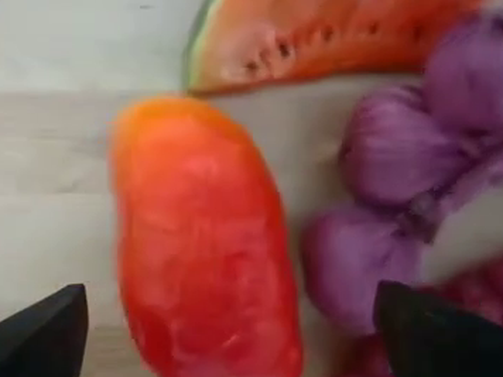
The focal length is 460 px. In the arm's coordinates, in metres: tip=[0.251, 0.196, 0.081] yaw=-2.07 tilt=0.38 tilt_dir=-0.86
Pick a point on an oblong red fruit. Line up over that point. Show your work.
Oblong red fruit: at (206, 249)
Going straight down, the gripper lands at: (201, 283)
Error right in the picture ≈ 0.002 m
Error up in the picture ≈ 0.011 m
Picture right, in the arm's axes = (cos(yaw), sin(yaw)) = (cos(-2.07), sin(-2.07)) = (-0.479, -0.878)
Picture up, in the arm's axes = (-sin(yaw), cos(yaw)) = (0.878, -0.479)
Move = error right × picture right + error up × picture up = 0.002 × (-0.479, -0.878) + 0.011 × (0.878, -0.479) = (0.009, -0.007) m
New position = tip + move = (0.251, 0.196) + (0.009, -0.007) = (0.260, 0.189) m
Length of the move = √(0.009² + (-0.007)²) = 0.011 m
Already lined up (within 0.02 m)? 0.011 < 0.02, so yes
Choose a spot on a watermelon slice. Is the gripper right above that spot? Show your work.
Watermelon slice: at (341, 17)
Going straight down, the gripper lands at: (201, 283)
Error right in the picture ≈ 0.060 m
Error up in the picture ≈ 0.102 m
Picture right, in the arm's axes = (cos(yaw), sin(yaw)) = (cos(-2.07), sin(-2.07)) = (-0.479, -0.878)
Picture up, in the arm's axes = (-sin(yaw), cos(yaw)) = (0.878, -0.479)
Move = error right × picture right + error up × picture up = 0.060 × (-0.479, -0.878) + 0.102 × (0.878, -0.479) = (0.061, -0.102) m
New position = tip + move = (0.251, 0.196) + (0.061, -0.102) = (0.312, 0.094) m
Length of the move = √(0.061² + (-0.102)²) = 0.119 m
Lined up (within 0.02 m)? 0.119 ≥ 0.02, so no
